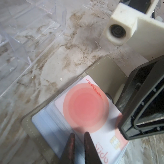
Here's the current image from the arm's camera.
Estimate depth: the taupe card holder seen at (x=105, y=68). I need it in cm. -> 17.0
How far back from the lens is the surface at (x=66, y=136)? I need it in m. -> 0.093
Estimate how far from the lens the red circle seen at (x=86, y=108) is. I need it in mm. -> 105
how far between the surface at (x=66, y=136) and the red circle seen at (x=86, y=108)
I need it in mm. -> 34
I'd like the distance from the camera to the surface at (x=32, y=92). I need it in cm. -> 10.9
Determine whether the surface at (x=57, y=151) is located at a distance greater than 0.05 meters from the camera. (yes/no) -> Yes.
